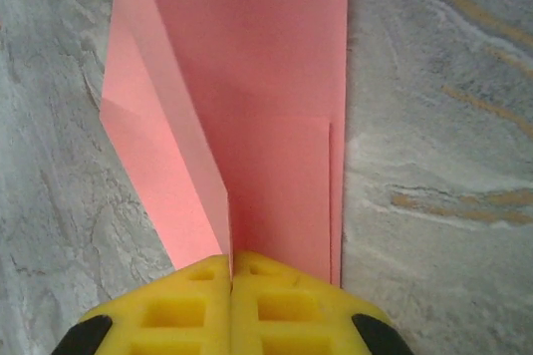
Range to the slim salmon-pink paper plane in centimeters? approximately 10.2 centimeters
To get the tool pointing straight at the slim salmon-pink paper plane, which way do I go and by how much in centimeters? left: 0.2 centimeters, up: 3.7 centimeters
